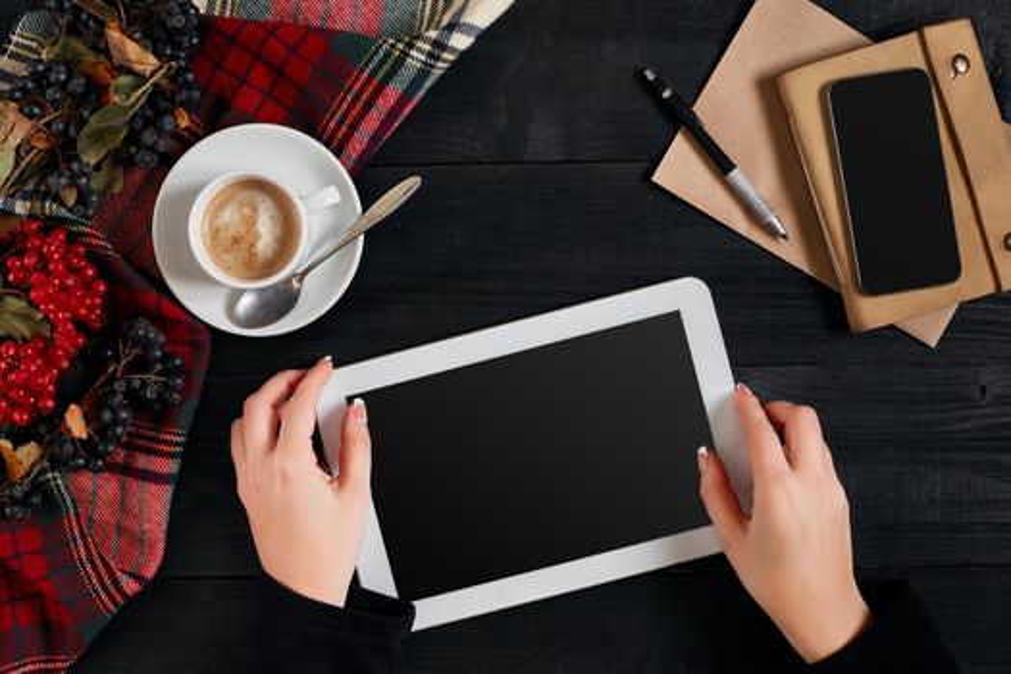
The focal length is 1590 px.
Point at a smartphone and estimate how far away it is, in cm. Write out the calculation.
Pixel: (894, 181)
Opposite edges: (877, 76), (911, 289)
Size in pixels = √((911 - 877)² + (289 - 76)²) = 216 px
Physical size ≈ 13.1 cm
Depth = focal length × physical size / size in pixels = 1590 × 13.1 / 216 = 96.4 cm
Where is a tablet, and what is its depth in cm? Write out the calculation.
Pixel: (542, 453)
Opposite edges: (368, 522), (730, 376)
Size in pixels = √((730 - 368)² + (522 - 376)²) = 390 px
Physical size ≈ 24.1 cm
Depth = focal length × physical size / size in pixels = 1590 × 24.1 / 390 = 98.3 cm
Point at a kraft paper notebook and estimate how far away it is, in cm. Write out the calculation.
Pixel: (959, 158)
Opposite edges: (894, 39), (944, 305)
Size in pixels = √((944 - 894)² + (305 - 39)²) = 271 px
Physical size ≈ 16.3 cm
Depth = focal length × physical size / size in pixels = 1590 × 16.3 / 271 = 95.6 cm
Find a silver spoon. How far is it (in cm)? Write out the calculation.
Pixel: (291, 285)
Opposite edges: (235, 324), (420, 180)
Size in pixels = √((420 - 235)² + (324 - 180)²) = 234 px
Physical size ≈ 13.9 cm
Depth = focal length × physical size / size in pixels = 1590 × 13.9 / 234 = 94.4 cm
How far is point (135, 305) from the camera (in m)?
0.95
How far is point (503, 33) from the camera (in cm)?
97.3
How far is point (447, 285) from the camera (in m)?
0.98
